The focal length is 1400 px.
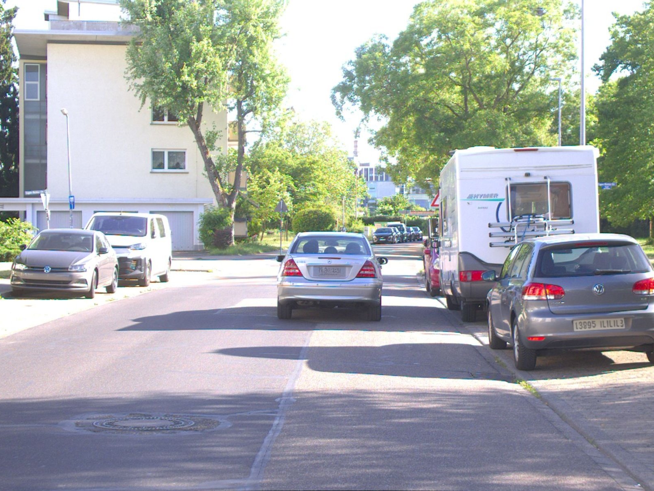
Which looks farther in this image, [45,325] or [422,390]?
[45,325]

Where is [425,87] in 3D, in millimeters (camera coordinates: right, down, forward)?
(4837, -7702, 68607)

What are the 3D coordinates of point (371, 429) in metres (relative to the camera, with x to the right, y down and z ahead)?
(0.35, 1.42, 10.88)

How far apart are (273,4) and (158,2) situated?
6.08 m

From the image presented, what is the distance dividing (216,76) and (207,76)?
1978mm

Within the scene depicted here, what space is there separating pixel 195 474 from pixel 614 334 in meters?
7.42

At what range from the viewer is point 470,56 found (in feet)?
224

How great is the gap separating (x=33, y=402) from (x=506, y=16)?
60334 mm

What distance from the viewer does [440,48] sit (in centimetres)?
7455

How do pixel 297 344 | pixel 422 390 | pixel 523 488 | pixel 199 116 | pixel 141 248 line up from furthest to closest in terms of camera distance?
pixel 199 116, pixel 141 248, pixel 297 344, pixel 422 390, pixel 523 488

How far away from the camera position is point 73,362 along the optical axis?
16.1 metres

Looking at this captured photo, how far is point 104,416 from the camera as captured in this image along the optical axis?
37.4ft

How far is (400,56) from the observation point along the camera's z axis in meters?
70.8

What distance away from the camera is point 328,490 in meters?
8.41

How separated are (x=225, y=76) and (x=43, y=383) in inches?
2440

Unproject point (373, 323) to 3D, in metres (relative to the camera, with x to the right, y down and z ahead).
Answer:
(0.72, 1.21, 21.89)

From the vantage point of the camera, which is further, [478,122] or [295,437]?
[478,122]

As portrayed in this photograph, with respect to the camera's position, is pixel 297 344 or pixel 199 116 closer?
pixel 297 344

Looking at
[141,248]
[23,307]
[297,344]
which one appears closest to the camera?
[297,344]

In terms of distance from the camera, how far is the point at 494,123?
68986mm

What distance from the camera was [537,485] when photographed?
8.63 metres

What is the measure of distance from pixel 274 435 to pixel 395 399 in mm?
2516

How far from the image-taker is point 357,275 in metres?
21.2
